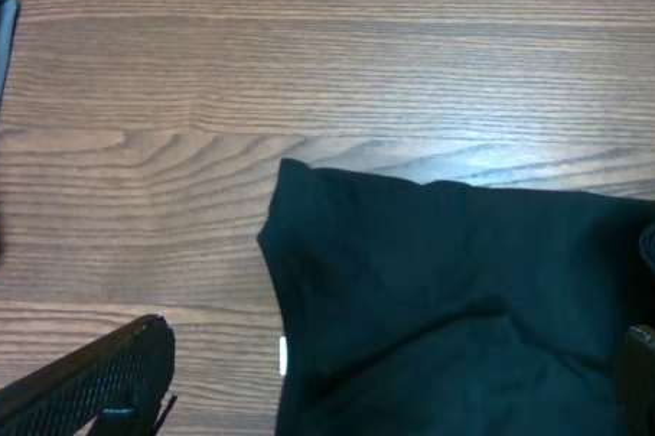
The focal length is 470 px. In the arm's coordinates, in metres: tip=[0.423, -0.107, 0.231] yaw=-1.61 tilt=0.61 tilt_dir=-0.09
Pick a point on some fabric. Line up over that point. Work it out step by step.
Fabric: at (465, 292)
Where the gripper would land: (384, 278)
Gap right in the picture ≈ 0.054 m
Gap up in the picture ≈ -0.010 m
Picture right, in the arm's axes = (cos(yaw), sin(yaw)) = (cos(-1.61), sin(-1.61)) = (-0.039, -0.999)
Picture up, in the arm's axes = (-sin(yaw), cos(yaw)) = (0.999, -0.039)
Move = gap right * picture right + gap up * picture up = 0.054 * (-0.039, -0.999) + (-0.010) * (0.999, -0.039) = (-0.012, -0.054) m
New position = tip + move = (0.423, -0.107) + (-0.012, -0.054) = (0.411, -0.161) m
Length of the move = sqrt((-0.012)^2 + (-0.054)^2) = 0.055 m
Already lined up (within 0.02 m)? 0.055 >= 0.02, so no
